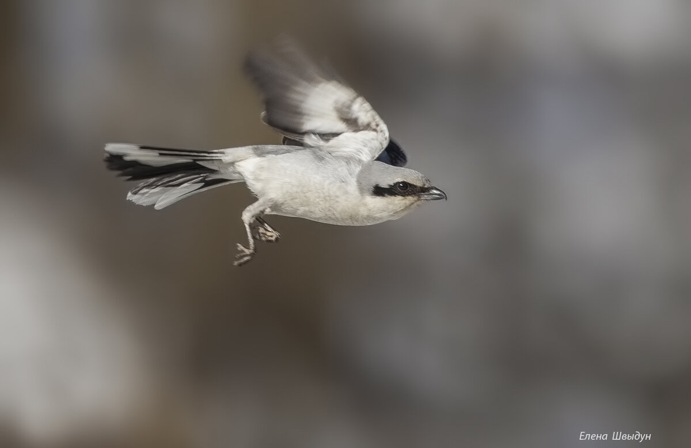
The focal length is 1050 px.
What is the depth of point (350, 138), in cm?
80.0
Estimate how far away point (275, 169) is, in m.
0.711
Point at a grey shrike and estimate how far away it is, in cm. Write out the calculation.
Pixel: (296, 169)
Endpoints: (107, 161), (403, 153)
Apparent size = sqrt((403 - 107)^2 + (161 - 153)^2) = 296 px
Real size ≈ 20.9 cm
Depth = focal length * real size / apparent size = 1050 * 20.9 / 296 = 74.1 cm
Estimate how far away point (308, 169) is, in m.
0.712
